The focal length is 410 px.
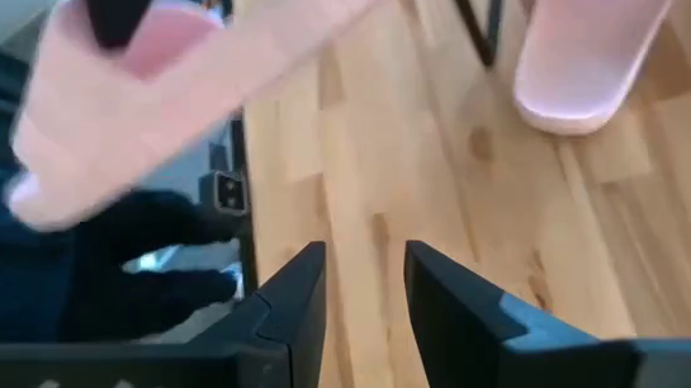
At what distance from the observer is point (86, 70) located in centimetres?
14.2

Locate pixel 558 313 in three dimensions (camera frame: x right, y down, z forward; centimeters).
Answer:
(15.9, 8.9, 31.2)

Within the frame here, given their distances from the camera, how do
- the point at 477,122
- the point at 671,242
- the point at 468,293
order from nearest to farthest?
1. the point at 468,293
2. the point at 671,242
3. the point at 477,122

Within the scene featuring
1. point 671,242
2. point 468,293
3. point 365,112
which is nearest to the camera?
point 468,293

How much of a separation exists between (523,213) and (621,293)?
0.09m

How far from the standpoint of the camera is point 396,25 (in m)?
0.42

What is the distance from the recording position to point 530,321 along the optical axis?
2.60 inches

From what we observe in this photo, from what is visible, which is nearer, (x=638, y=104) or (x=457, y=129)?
(x=638, y=104)

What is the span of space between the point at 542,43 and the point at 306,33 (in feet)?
0.91

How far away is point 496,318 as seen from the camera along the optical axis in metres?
0.07

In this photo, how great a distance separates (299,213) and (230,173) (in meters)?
0.09

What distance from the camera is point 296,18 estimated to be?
12.3 cm

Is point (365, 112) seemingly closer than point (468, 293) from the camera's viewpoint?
No

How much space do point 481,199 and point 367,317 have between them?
0.479ft

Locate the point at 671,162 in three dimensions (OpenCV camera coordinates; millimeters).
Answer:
(233, -22, 298)

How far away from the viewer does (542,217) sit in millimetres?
330

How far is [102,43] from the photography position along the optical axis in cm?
13.8

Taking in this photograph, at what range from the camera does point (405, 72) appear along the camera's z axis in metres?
0.41

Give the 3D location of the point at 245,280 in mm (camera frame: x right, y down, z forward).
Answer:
(-110, 95, 448)

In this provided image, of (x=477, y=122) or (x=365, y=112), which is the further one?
(x=365, y=112)

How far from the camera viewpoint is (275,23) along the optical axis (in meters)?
0.12

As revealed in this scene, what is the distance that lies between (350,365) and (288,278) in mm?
324

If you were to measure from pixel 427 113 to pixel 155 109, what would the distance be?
0.29 m
